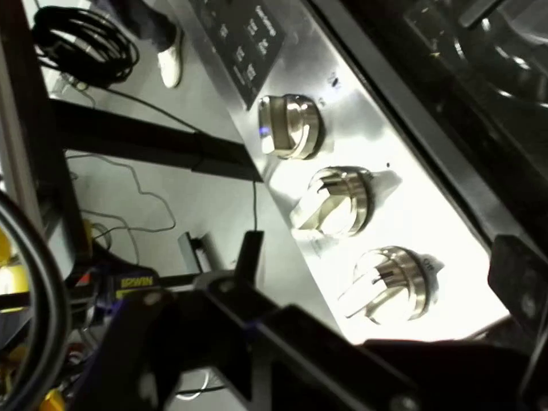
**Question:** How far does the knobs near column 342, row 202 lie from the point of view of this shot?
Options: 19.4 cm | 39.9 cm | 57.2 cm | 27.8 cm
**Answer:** 27.8 cm

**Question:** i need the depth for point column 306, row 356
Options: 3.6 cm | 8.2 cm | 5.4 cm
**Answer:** 8.2 cm

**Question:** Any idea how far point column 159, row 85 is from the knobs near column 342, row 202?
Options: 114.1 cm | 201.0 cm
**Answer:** 201.0 cm

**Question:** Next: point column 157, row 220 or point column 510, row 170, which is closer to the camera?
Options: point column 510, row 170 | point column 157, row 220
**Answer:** point column 510, row 170

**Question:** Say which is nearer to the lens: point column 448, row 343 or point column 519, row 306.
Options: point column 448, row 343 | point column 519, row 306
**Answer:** point column 448, row 343

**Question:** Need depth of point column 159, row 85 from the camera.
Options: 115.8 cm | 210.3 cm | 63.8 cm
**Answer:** 210.3 cm

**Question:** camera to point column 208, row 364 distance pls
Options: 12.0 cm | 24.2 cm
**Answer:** 12.0 cm

